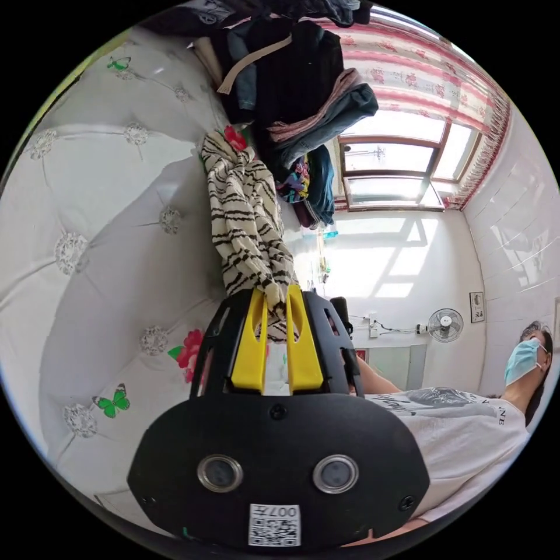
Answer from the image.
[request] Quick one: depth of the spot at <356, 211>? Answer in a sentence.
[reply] Measured from the camera, the spot at <356, 211> is 192.8 cm away.
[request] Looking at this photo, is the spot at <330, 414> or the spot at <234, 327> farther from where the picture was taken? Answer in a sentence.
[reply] As for the spot at <330, 414> and the spot at <234, 327>, the farther away is the spot at <234, 327>.
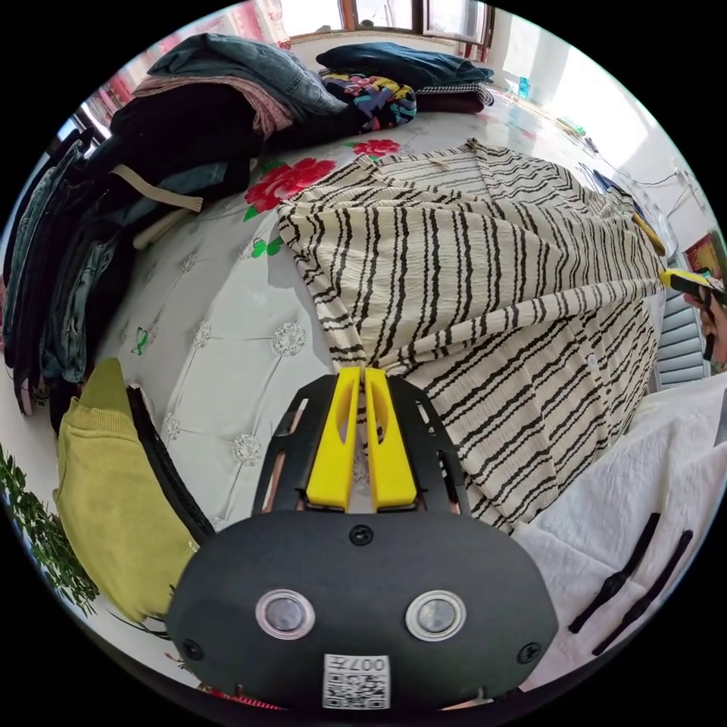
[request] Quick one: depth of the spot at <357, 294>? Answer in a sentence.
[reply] Measured from the camera, the spot at <357, 294> is 19.5 cm away.
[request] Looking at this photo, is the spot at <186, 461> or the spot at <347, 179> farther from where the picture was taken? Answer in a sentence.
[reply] As for the spot at <186, 461> and the spot at <347, 179>, the farther away is the spot at <347, 179>.
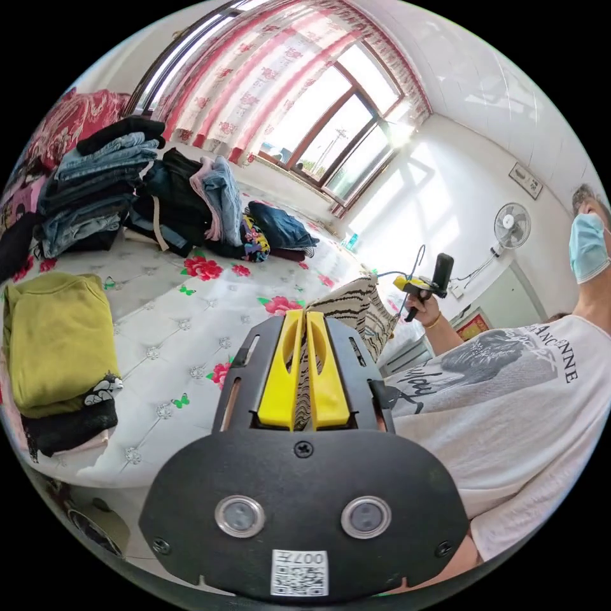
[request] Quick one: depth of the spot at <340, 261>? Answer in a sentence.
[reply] Measured from the camera, the spot at <340, 261> is 169.6 cm away.
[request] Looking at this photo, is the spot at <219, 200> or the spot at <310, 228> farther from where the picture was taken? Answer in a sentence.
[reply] As for the spot at <219, 200> and the spot at <310, 228>, the farther away is the spot at <310, 228>.
